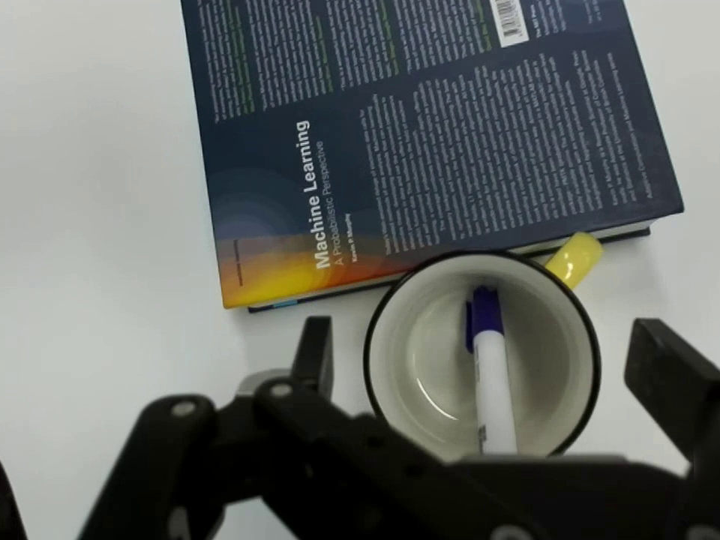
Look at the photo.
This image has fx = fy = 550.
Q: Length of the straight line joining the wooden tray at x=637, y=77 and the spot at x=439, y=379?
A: I don't see the wooden tray anywhere in the frame.
Q: Can you see a marker?
A: Yep
Q: what is distance of the spot at x=425, y=70 to the camera
A: 294 mm
Q: What's the camera depth reading for the navy book at x=423, y=149?
A: 288 mm
